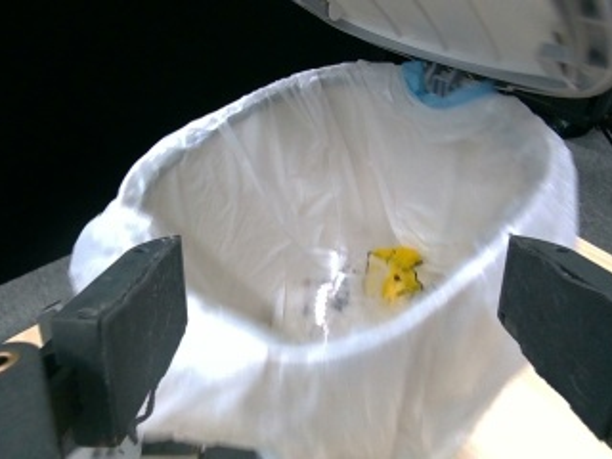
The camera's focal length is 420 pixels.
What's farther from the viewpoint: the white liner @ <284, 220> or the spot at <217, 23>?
spot at <217, 23>

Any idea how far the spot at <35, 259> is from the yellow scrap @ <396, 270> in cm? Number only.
126.7

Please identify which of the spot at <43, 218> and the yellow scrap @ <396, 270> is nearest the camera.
yellow scrap @ <396, 270>

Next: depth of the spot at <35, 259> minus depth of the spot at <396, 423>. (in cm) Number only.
106.4

